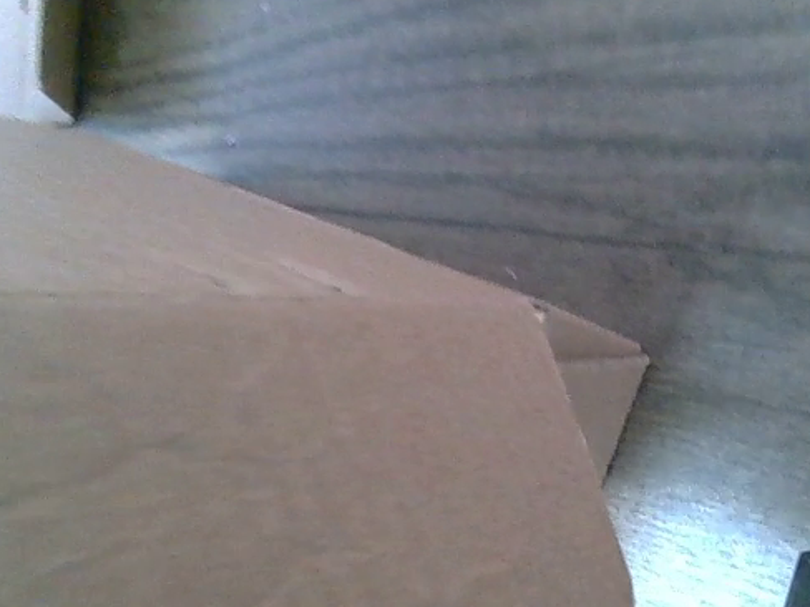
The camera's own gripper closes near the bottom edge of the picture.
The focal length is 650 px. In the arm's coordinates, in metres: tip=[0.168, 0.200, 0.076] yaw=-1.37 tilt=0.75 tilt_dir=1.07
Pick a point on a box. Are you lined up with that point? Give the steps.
Box: pixel (19, 10)
Spot straight below the gripper: (657, 516)
Error right in the image ≈ -0.343 m
Error up in the image ≈ 0.223 m
Image right, in the arm's axes = (cos(yaw), sin(yaw)) = (cos(-1.37), sin(-1.37)) = (0.199, -0.980)
Image up, in the arm's axes = (-sin(yaw), cos(yaw)) = (0.980, 0.199)
Move = error right × image right + error up × image up = -0.343 × (0.199, -0.980) + 0.223 × (0.980, 0.199) = (0.150, 0.381) m
Target = tip + move = (0.168, 0.200) + (0.150, 0.381) = (0.318, 0.581) m
Length of the move = √(0.150² + 0.381²) = 0.409 m
Lined up (within 0.02 m)? 0.409 ≥ 0.02, so no
